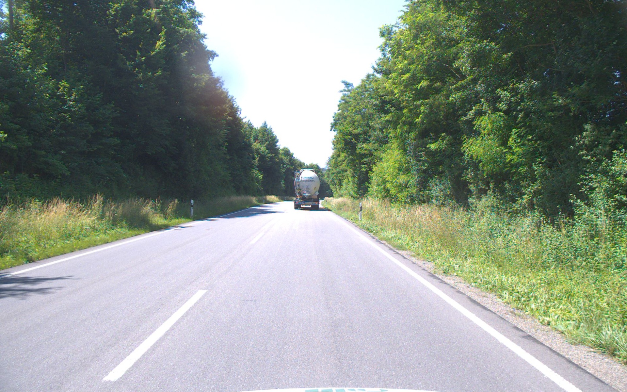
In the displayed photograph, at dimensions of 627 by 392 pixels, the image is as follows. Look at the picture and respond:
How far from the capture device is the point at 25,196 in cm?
1980

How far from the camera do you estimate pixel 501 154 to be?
63.0 ft

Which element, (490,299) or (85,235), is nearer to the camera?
(490,299)

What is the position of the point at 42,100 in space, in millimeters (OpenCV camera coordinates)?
(-12889, -4116, 24616)

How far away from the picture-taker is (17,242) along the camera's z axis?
13132 millimetres

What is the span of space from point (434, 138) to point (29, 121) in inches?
832

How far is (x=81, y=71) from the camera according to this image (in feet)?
103

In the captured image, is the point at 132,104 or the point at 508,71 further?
the point at 132,104

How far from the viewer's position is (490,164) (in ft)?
62.8

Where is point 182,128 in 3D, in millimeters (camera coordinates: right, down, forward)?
(-11146, -5051, 43212)

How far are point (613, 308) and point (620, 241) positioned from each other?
4.28 m

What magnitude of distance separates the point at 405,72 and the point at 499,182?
6.54 m

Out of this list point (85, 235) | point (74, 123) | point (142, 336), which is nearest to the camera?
point (142, 336)

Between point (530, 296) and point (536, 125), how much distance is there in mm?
8652

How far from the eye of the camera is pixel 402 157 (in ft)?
114

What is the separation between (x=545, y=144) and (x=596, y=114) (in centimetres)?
165

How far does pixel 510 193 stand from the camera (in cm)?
1808

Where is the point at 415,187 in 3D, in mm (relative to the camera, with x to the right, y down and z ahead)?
(5776, -270, 31567)

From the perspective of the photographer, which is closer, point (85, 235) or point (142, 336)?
point (142, 336)

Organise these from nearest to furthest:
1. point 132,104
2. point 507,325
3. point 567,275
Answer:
point 507,325
point 567,275
point 132,104

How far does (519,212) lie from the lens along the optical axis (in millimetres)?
17343

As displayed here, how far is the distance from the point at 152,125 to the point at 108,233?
59.7ft

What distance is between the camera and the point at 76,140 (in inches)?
1029
